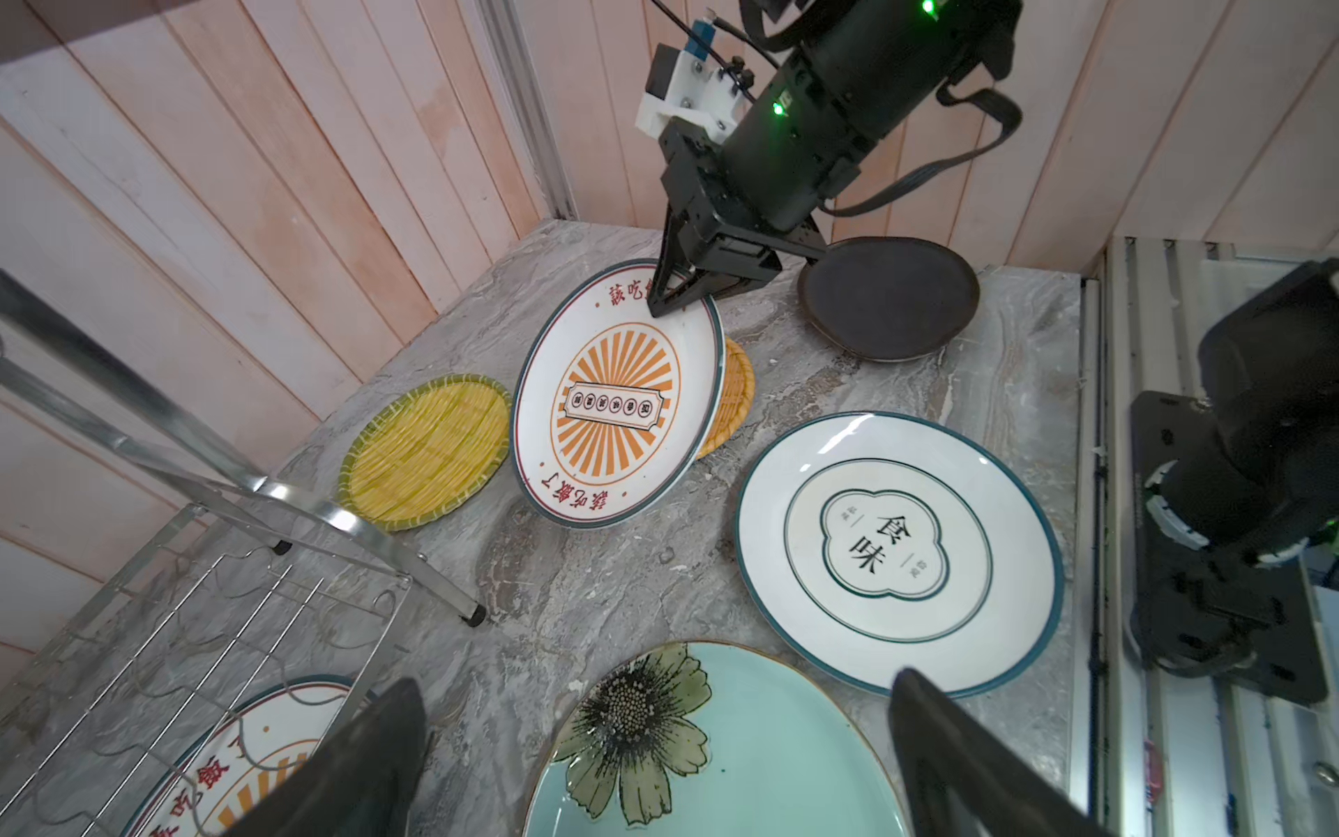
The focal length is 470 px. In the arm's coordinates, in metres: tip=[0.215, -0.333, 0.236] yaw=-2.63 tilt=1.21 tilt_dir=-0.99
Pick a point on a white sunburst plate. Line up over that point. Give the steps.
White sunburst plate: pixel (615, 395)
Where the gripper would land: (739, 811)
Error right in the image ≈ -0.052 m
Error up in the image ≈ 0.207 m
Image right, in the arm's axes = (cos(yaw), sin(yaw)) = (cos(-2.63), sin(-2.63)) = (-0.872, -0.490)
Image up, in the arm's axes = (-sin(yaw), cos(yaw)) = (0.490, -0.872)
Move = error right * image right + error up * image up = -0.052 * (-0.872, -0.490) + 0.207 * (0.490, -0.872) = (0.147, -0.155) m
Target = tip + move = (0.215, -0.333) + (0.147, -0.155) = (0.362, -0.488) m
Distance to move = sqrt(0.147^2 + (-0.155)^2) = 0.214 m
Lined up already (within 0.02 m)? 0.214 >= 0.02, so no
